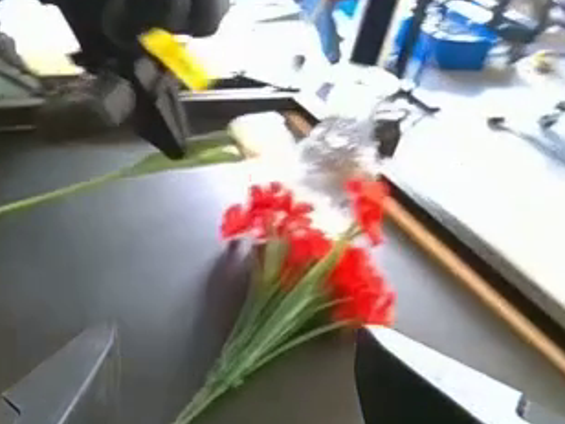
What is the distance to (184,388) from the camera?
336 mm

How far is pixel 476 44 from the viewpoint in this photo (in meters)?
3.694

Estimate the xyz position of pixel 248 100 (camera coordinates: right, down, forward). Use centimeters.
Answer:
(-3.9, -12.2, 66.7)

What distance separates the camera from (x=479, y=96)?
362.5 cm

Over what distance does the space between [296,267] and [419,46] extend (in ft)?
10.452

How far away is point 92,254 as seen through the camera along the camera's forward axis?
415 mm

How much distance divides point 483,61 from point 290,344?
381.3 cm

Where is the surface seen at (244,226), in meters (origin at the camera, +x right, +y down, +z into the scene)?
(-0.029, 0.011, 0.450)

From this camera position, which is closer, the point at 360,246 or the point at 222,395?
the point at 222,395

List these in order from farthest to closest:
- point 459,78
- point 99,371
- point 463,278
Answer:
1. point 459,78
2. point 463,278
3. point 99,371

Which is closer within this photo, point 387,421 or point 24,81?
point 387,421

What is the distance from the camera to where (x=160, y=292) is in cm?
39.9

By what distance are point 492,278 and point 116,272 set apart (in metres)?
0.296

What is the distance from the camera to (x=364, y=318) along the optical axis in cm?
40.2

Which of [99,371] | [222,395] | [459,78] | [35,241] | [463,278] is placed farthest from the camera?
[459,78]

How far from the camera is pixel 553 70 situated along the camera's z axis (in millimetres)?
4134

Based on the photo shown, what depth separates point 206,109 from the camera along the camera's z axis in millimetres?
639

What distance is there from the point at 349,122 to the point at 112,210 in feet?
0.634

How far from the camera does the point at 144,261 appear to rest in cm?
42.1

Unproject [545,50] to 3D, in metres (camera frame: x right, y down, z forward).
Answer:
(1.707, -1.052, 4.233)

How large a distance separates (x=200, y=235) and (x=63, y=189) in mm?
120

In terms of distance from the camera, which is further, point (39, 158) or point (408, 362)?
point (39, 158)

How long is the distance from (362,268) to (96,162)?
256mm
